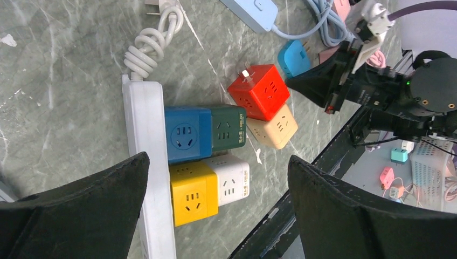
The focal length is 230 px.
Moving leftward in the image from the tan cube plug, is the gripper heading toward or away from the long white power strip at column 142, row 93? toward
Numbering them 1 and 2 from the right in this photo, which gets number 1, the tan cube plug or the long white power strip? the tan cube plug
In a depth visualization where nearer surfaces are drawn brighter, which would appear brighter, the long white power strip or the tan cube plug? the long white power strip
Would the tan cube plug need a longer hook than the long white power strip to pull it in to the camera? yes
